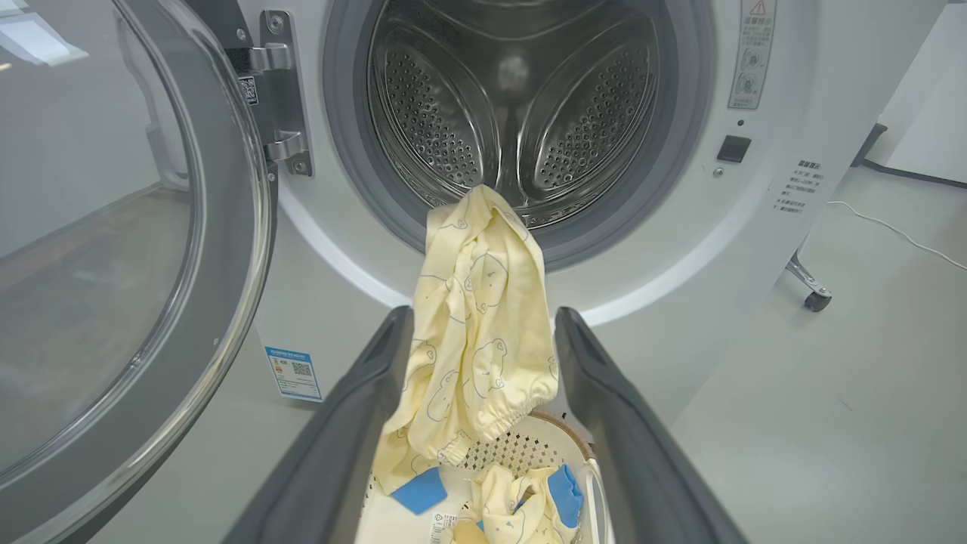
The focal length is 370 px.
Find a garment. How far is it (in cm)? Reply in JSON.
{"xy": [481, 367], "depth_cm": 42.3}
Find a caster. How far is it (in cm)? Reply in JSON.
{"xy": [817, 301], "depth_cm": 94.5}
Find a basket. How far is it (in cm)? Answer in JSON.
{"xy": [542, 443], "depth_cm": 46.2}
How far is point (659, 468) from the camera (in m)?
0.061
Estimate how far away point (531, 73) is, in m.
0.331
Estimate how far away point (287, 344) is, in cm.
49.1
